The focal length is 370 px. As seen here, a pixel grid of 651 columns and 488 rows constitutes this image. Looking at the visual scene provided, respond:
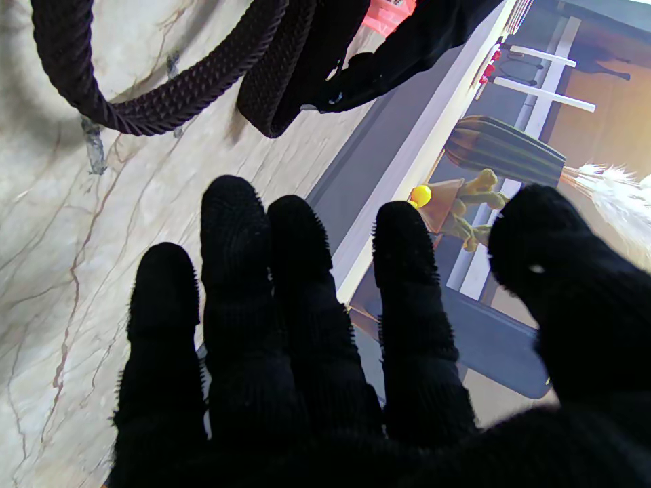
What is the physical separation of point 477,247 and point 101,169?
469mm

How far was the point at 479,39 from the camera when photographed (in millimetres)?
766

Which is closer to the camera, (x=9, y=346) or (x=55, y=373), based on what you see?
(x=9, y=346)

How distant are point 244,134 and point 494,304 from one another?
37.4cm

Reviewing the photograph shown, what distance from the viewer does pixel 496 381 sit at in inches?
16.94

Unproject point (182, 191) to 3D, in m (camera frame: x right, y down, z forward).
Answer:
(-0.100, -0.037, 0.261)

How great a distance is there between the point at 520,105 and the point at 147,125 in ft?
2.32

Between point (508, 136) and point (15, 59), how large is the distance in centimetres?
66.7

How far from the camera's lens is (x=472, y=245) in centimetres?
52.2

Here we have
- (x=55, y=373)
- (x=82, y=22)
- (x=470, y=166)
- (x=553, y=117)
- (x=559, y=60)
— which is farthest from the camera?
(x=559, y=60)

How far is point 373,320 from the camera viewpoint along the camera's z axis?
473 mm

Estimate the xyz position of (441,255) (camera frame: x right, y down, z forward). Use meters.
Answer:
(0.163, 0.015, 0.516)

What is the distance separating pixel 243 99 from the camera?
0.26 meters

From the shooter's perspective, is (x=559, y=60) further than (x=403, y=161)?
Yes

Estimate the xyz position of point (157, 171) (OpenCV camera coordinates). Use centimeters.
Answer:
(-10.3, -4.4, 22.8)

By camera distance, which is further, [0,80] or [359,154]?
[359,154]

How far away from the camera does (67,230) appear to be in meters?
0.18

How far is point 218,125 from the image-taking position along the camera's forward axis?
26.1 centimetres

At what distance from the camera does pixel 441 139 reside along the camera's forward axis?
2.063 feet

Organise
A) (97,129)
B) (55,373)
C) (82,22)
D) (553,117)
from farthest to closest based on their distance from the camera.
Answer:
(553,117) > (55,373) > (97,129) > (82,22)

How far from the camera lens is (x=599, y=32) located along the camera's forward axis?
2.628 feet

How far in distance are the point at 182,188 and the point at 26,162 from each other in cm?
11.1
